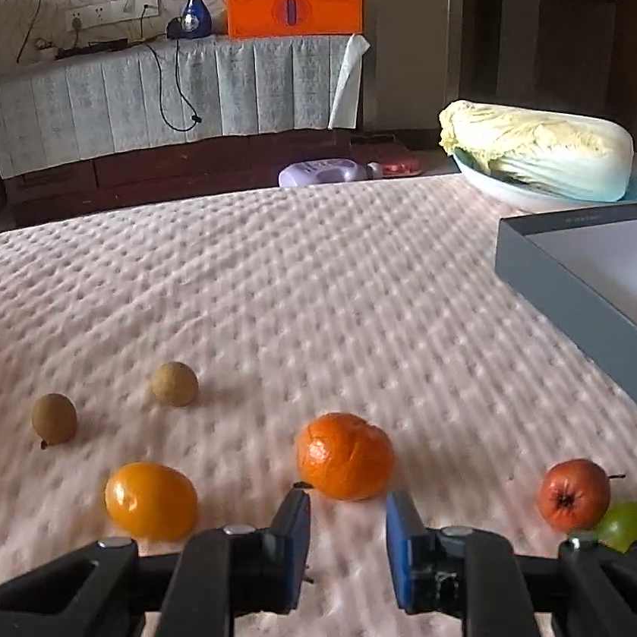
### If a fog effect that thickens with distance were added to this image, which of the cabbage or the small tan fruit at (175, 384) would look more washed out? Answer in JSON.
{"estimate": "the cabbage"}

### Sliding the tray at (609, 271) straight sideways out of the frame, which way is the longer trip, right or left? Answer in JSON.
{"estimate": "left"}

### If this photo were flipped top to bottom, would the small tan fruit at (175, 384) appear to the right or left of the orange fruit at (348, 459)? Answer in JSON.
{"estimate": "left"}

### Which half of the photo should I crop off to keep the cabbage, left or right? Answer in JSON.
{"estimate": "left"}

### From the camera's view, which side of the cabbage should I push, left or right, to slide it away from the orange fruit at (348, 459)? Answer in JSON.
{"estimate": "left"}

